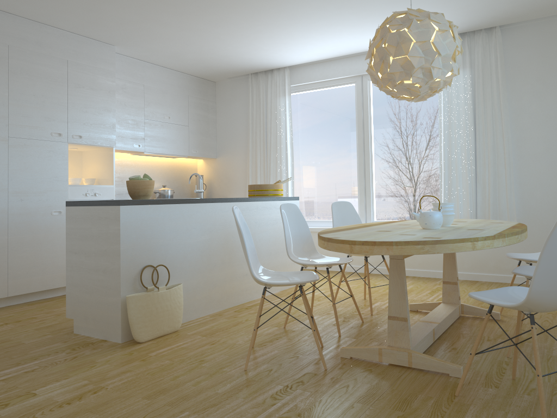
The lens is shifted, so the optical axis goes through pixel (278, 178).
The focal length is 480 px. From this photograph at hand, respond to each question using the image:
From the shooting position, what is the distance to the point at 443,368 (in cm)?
251

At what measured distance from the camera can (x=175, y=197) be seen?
23.0 feet

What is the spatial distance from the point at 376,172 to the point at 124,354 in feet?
12.7

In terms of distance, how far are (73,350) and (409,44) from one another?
288 centimetres

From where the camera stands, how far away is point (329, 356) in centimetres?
285

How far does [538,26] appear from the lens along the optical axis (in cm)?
496

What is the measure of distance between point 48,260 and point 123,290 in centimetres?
190

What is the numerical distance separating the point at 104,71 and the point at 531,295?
4792 millimetres

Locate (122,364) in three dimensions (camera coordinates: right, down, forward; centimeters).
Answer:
(-90, 107, 278)

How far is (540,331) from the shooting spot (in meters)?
3.26

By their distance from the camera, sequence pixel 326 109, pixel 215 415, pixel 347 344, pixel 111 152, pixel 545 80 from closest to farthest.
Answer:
pixel 215 415 → pixel 347 344 → pixel 545 80 → pixel 111 152 → pixel 326 109

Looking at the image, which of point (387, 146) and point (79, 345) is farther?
point (387, 146)

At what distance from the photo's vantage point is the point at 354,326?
137 inches

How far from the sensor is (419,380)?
8.01 feet

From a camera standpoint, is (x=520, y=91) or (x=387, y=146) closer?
(x=520, y=91)

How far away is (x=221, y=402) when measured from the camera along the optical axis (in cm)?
223

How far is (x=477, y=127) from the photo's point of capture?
17.0 ft

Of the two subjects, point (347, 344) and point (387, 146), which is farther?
point (387, 146)

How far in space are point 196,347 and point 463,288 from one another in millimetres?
2956

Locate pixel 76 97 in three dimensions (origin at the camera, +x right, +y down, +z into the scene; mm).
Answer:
(-2106, -849, 5018)

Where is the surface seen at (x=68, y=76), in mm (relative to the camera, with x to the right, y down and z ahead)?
(-2158, -1050, 4953)

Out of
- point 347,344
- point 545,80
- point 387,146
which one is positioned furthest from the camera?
point 387,146

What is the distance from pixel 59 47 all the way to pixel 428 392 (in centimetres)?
455
